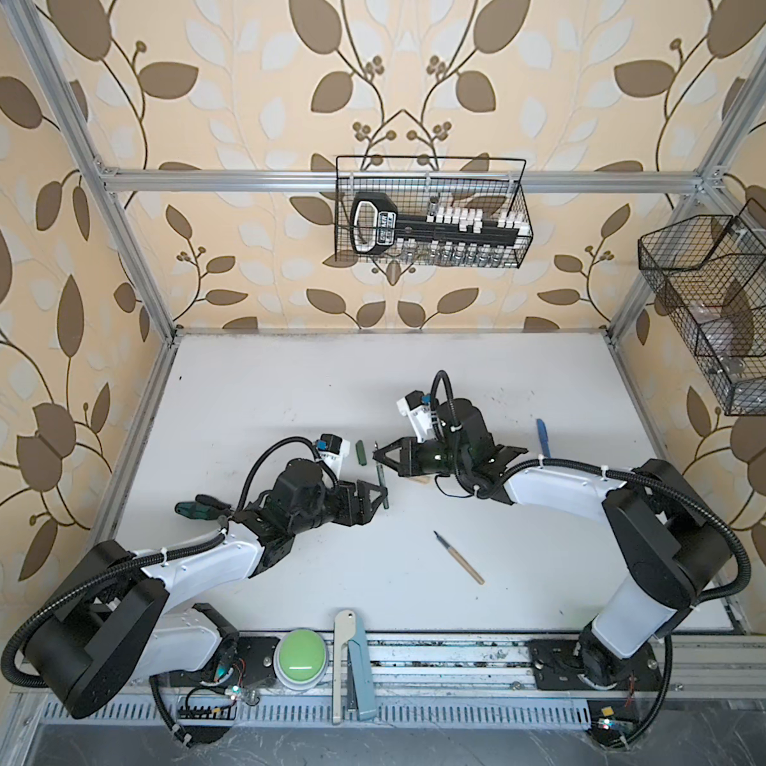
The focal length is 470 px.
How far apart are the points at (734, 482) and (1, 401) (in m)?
1.261
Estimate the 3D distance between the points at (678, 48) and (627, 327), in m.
0.621
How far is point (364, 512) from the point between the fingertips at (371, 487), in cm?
9.8
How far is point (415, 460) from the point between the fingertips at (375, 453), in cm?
10.8
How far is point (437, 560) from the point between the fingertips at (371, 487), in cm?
18.2
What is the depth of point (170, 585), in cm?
47.1
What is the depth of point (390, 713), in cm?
71.1
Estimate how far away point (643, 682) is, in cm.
73.4
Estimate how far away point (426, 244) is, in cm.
85.8
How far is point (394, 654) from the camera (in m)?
0.760
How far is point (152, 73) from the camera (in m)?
0.806
